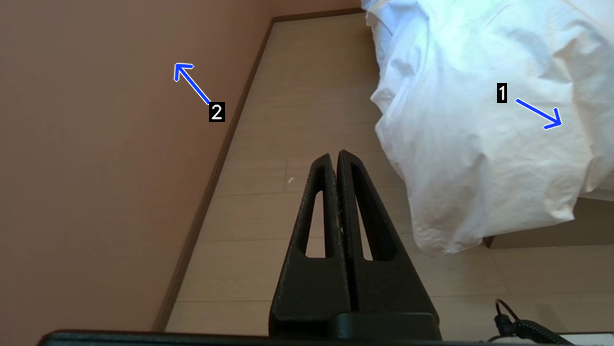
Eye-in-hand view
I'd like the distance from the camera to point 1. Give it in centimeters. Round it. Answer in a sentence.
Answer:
The distance between the lens and point 1 is 44cm.
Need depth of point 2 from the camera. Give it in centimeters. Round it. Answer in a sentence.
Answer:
The depth of point 2 is 97cm.
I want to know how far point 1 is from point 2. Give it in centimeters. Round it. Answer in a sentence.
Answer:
The vector from point 1 to point 2 has a length of 96cm.
